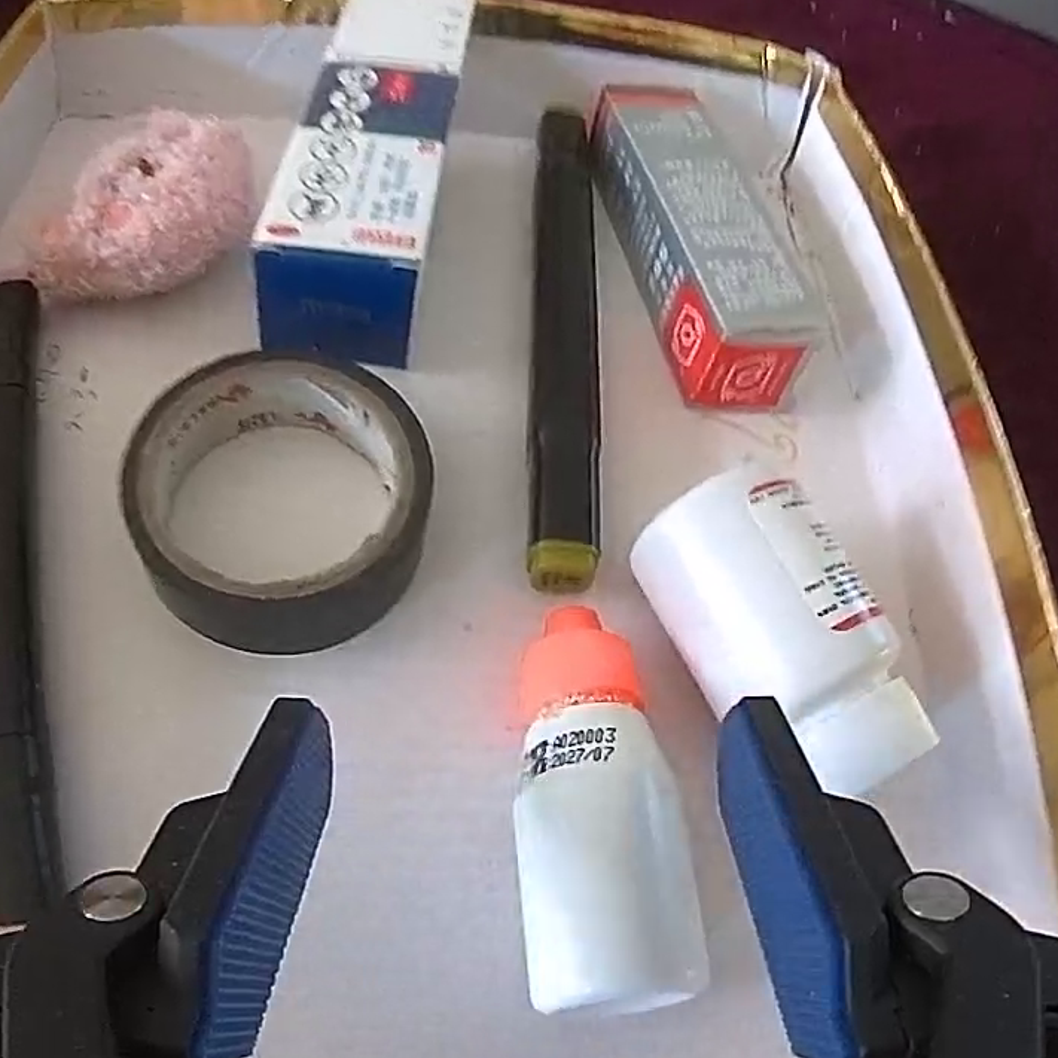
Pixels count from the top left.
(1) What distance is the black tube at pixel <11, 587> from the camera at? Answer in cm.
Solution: 14.4 centimeters
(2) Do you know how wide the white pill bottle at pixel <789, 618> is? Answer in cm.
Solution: 3.3 centimeters
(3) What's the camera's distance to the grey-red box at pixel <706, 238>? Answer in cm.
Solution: 19.6 centimeters
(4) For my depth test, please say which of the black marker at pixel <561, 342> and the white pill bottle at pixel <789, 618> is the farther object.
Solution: the black marker
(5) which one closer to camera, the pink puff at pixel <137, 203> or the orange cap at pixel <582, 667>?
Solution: the orange cap
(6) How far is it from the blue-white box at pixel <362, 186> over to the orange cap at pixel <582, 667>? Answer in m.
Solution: 0.104 meters
